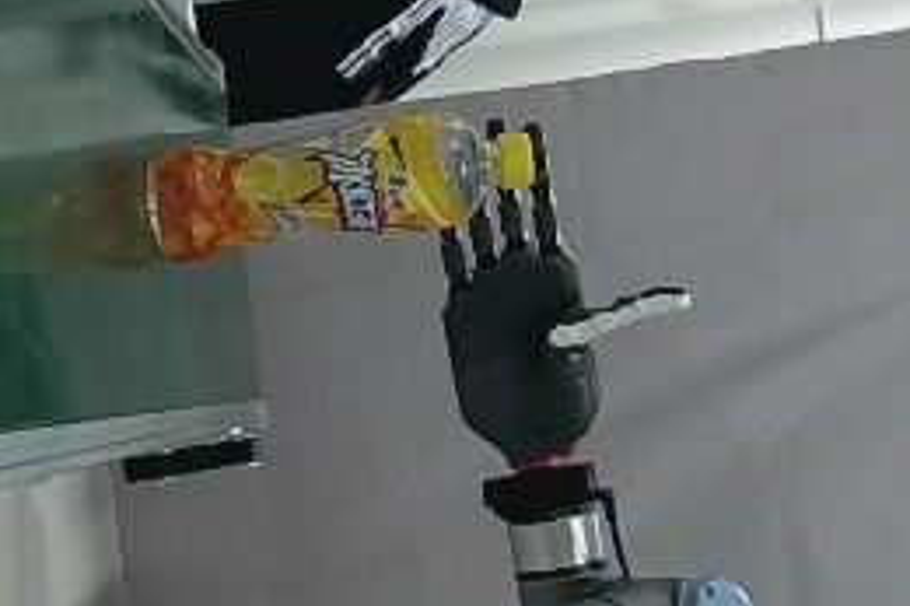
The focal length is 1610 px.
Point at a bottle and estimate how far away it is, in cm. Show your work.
Position in the image: (407, 169)
Edges: (336, 132), (348, 230)
Size in pixels = sqrt((348 - 336)^2 + (230 - 132)^2) = 99 px
Real size ≈ 6.0 cm
Depth = focal length * real size / size in pixels = 1610 * 6.0 / 99 = 97.6 cm
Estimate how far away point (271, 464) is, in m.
1.60
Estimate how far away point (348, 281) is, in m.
1.58
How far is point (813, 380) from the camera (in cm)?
155.1
